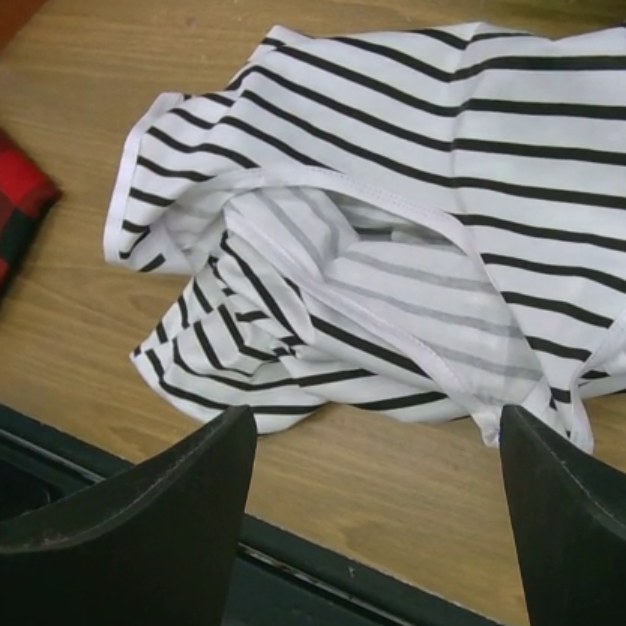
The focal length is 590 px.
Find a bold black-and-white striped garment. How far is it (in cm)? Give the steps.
Pixel: (433, 225)
Endpoints: (425, 31), (429, 421)
Span in the image = sqrt((429 - 425)^2 + (421 - 31)^2) = 390 px
True span: about 20.8 cm
Depth = focal length * true span / span in the image = 590 * 20.8 / 390 = 31.5 cm
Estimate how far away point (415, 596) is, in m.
0.34
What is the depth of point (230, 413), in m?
0.14
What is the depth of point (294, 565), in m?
0.37
